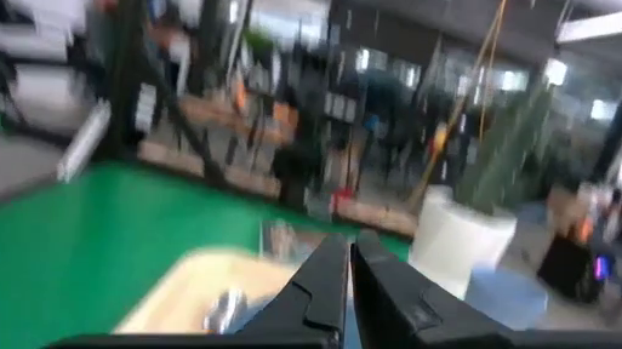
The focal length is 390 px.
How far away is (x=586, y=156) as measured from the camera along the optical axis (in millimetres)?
4120

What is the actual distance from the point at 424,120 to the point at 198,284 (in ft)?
12.864

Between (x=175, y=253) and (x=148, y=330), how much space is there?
0.553 ft

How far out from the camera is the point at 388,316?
6.9 centimetres

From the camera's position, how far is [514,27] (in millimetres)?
4542

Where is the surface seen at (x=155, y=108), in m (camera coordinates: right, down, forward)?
(-0.296, -0.126, 0.760)

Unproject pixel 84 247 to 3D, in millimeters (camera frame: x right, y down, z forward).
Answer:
(-279, 91, 485)

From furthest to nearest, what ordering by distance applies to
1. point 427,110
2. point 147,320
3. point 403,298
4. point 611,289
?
point 427,110
point 611,289
point 147,320
point 403,298

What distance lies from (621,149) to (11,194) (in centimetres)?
498.4

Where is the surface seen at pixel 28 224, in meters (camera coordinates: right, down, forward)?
(-0.357, 0.064, 0.498)

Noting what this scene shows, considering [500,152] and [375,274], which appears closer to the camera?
[375,274]

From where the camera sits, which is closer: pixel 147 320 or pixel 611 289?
pixel 147 320

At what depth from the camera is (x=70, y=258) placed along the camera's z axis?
0.454 m

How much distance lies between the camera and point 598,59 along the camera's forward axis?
4107 mm

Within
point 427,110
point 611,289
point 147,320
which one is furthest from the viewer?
point 427,110

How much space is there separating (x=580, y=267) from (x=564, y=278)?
159 mm

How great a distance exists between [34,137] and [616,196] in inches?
169.18

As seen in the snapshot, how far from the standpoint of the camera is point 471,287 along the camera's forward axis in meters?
0.448

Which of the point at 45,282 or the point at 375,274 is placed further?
the point at 45,282

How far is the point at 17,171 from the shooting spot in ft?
2.121

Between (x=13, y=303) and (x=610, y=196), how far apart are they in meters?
4.361

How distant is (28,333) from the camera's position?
1.087 feet

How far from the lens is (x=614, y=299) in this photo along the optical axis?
3.236 m
